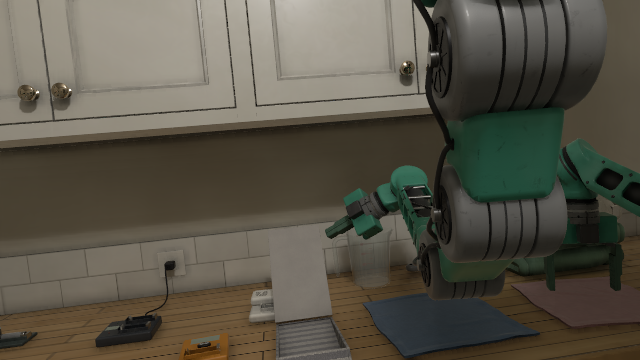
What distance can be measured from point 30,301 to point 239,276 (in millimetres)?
574

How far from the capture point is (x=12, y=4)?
773 mm

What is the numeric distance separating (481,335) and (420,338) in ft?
0.370

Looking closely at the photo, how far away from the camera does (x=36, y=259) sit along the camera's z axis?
1094 mm

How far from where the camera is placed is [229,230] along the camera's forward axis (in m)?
1.169

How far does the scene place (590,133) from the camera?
1.292 m

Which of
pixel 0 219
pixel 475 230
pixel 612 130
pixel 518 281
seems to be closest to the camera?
pixel 475 230

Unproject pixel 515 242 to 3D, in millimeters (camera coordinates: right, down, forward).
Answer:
(187, 60, 378)

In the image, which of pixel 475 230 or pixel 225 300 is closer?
pixel 475 230

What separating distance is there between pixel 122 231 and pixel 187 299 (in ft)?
0.898

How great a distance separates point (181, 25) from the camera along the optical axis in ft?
2.696

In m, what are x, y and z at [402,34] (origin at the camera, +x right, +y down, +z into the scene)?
(0.182, -0.321, 0.871)

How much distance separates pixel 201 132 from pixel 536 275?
3.252 ft

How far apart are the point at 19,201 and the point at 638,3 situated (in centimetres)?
198.1

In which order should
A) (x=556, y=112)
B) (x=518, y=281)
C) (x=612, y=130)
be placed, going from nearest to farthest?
(x=556, y=112)
(x=518, y=281)
(x=612, y=130)

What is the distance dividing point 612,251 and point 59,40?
3.854 ft

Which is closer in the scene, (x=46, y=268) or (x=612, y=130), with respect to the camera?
(x=46, y=268)

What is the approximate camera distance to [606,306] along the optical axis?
2.674ft

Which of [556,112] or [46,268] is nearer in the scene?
[556,112]

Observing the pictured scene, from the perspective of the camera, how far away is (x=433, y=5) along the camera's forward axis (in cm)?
38.2

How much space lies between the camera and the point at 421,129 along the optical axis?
122.2cm

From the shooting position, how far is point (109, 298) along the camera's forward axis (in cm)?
112.4

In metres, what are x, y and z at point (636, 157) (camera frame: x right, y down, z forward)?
(1.056, -0.075, 1.318)
